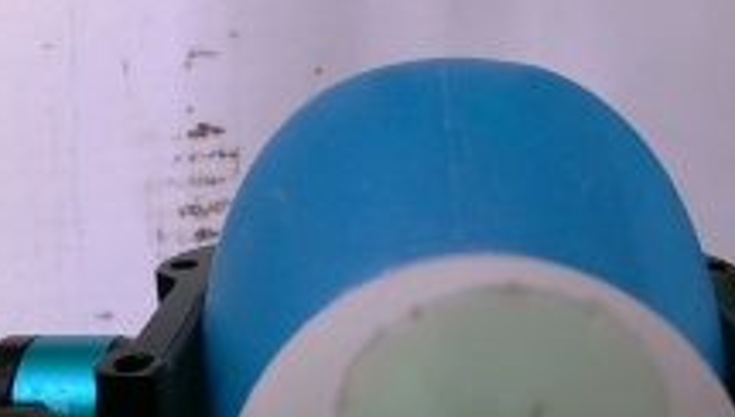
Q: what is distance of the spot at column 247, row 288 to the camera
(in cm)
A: approximately 8.4 cm
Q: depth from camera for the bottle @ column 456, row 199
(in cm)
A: approximately 7.8 cm
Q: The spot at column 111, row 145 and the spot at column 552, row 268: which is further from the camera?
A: the spot at column 111, row 145
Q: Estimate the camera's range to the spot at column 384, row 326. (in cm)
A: approximately 6.1 cm
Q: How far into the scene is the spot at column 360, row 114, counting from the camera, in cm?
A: approximately 9.2 cm
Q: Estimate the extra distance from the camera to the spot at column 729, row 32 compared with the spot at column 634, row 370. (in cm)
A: approximately 23.8 cm
